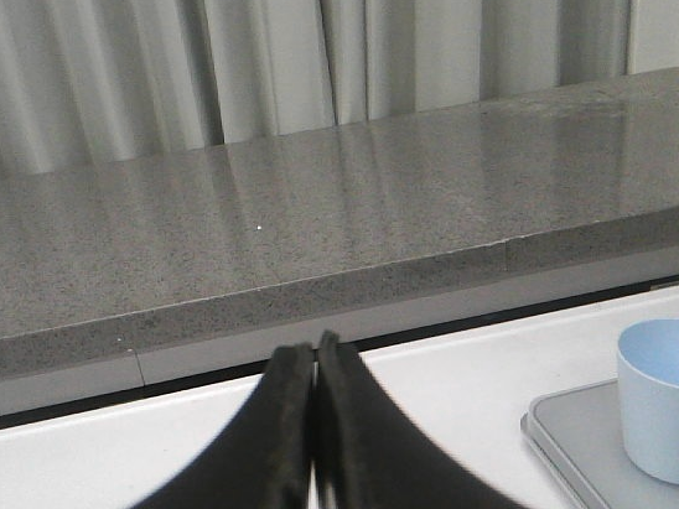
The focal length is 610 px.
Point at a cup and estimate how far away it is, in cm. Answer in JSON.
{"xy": [663, 352], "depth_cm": 40.6}
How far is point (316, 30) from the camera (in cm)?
110.7
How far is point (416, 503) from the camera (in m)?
0.07
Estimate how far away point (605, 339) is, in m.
0.59
